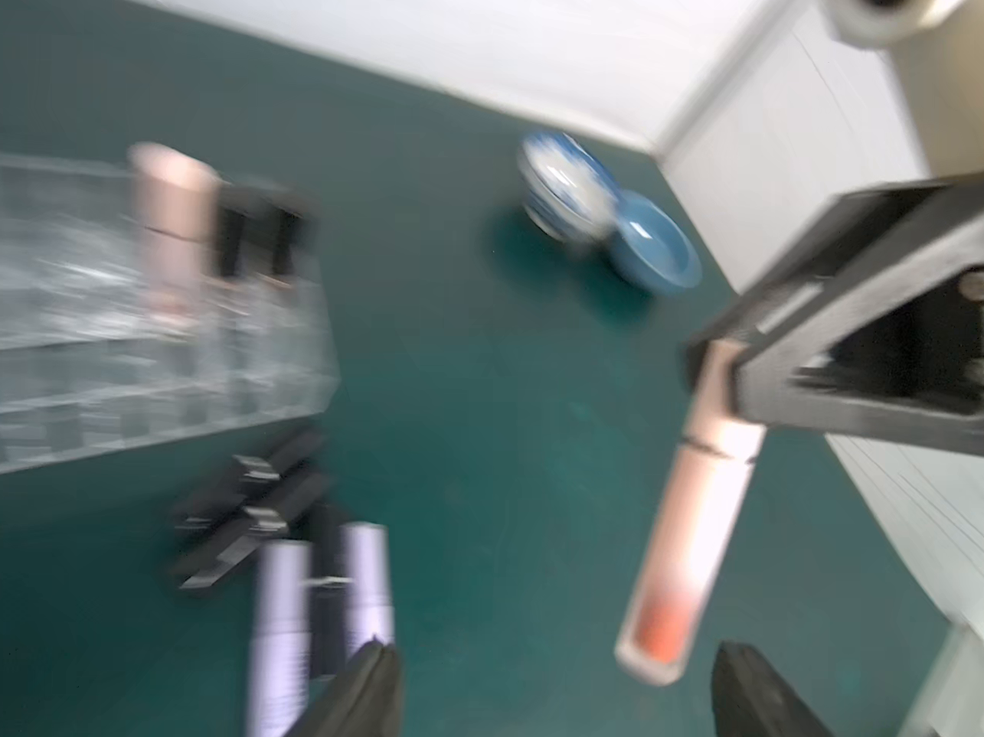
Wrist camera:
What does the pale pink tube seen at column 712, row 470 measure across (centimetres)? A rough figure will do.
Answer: 2cm.
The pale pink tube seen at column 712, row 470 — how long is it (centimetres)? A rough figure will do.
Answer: 8cm.
